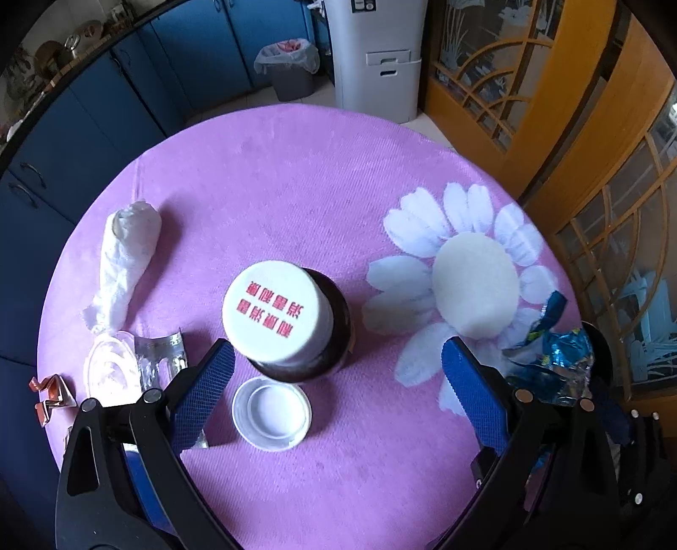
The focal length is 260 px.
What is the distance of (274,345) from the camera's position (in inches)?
2.57

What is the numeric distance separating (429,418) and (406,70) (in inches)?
42.80

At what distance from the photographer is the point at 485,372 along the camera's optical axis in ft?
0.253

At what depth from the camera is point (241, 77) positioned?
109.3cm

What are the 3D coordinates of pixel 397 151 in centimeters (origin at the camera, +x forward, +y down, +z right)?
(17.0, -8.6, 4.2)

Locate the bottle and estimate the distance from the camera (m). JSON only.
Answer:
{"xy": [292, 322], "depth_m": 0.067}

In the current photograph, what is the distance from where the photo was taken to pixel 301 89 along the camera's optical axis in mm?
1094

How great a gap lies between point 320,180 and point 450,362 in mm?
134

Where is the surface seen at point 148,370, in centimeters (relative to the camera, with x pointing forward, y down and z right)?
(11.6, 5.8, -11.1)

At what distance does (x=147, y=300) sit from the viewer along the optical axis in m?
0.148

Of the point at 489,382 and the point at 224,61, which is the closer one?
the point at 489,382

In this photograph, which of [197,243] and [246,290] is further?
[197,243]

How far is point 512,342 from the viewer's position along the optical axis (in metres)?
0.120

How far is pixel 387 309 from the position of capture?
0.441ft

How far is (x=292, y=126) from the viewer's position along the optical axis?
18.9cm

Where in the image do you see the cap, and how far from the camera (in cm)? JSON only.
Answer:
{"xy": [271, 413], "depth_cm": 11.8}

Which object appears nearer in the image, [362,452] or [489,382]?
[489,382]

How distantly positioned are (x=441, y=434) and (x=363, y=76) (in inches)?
40.93

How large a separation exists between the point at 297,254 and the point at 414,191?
8.4 cm
